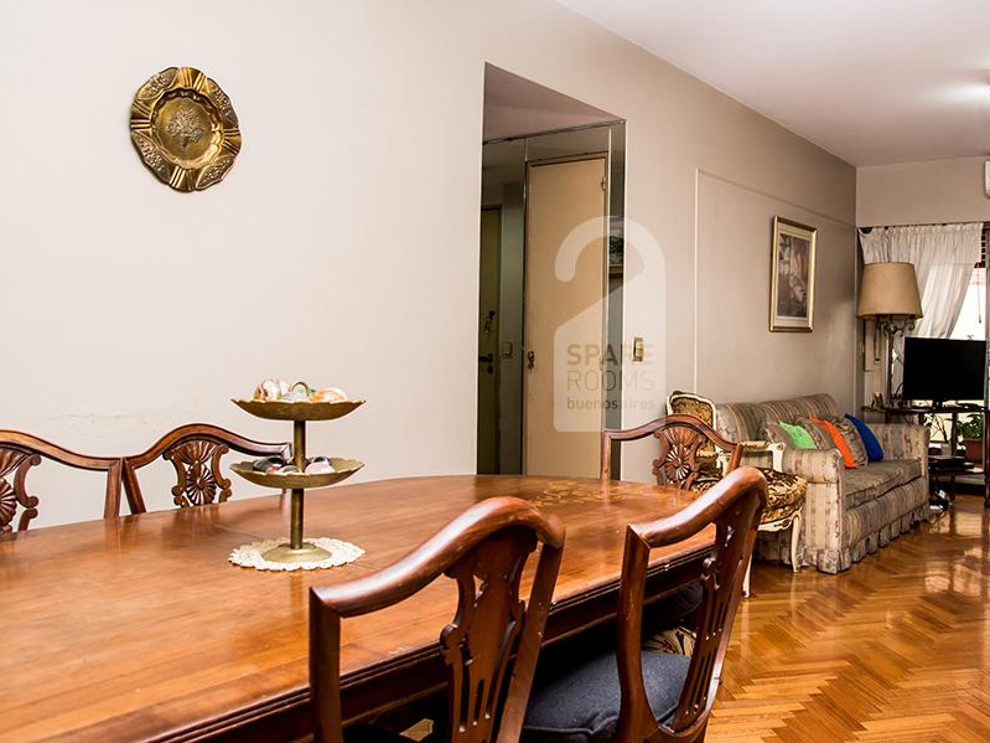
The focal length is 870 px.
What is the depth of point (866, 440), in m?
6.199
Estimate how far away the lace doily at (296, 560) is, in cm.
159.3
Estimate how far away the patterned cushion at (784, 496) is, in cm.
452.7
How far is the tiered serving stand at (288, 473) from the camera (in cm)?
152.8
